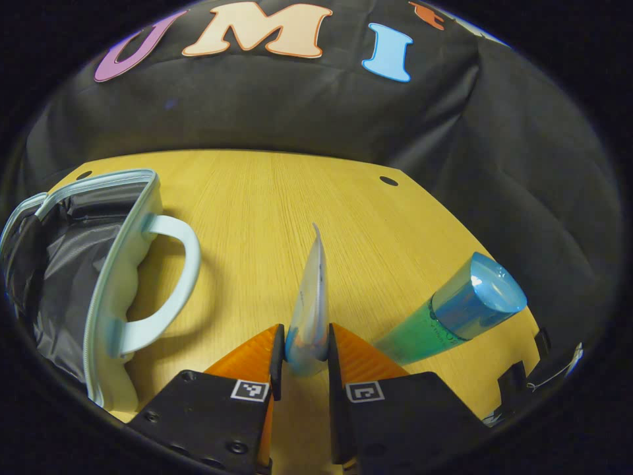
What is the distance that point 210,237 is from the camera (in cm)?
23.1

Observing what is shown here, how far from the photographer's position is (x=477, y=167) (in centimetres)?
52.2

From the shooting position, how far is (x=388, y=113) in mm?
484

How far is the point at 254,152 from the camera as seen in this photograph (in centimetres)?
48.6

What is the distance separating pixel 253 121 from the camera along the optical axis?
1.431ft

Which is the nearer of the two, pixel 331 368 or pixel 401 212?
pixel 331 368

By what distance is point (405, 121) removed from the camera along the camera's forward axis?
511mm

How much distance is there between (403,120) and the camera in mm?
506

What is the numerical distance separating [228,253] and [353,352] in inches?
6.94

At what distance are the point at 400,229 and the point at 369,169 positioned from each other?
300 millimetres

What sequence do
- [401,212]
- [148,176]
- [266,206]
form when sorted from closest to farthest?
[148,176]
[266,206]
[401,212]

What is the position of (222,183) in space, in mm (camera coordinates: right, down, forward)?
(-165, -109, 336)

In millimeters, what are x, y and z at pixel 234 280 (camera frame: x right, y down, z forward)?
(-81, 48, 193)

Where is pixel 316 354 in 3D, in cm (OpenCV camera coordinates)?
(0.0, 7.1, 9.7)

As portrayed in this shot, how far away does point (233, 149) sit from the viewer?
481 millimetres

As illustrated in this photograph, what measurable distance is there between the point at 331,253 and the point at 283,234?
66 mm

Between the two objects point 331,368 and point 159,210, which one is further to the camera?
point 159,210

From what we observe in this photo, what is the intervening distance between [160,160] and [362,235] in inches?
19.41

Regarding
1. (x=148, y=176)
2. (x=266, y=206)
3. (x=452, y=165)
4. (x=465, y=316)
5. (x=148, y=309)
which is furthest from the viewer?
(x=452, y=165)

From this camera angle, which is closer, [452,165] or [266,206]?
[266,206]

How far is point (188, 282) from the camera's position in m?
0.127

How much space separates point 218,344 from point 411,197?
499 mm

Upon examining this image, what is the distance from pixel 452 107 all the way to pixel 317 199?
0.653 m
